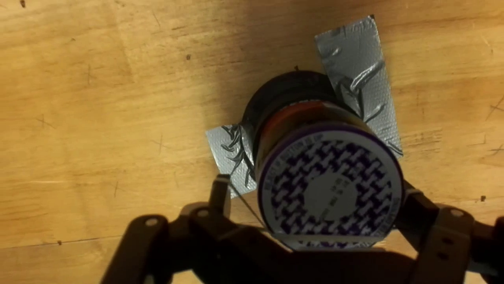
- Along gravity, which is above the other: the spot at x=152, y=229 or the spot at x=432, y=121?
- The spot at x=152, y=229
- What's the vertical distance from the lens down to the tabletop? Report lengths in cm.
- Around 25.6 cm
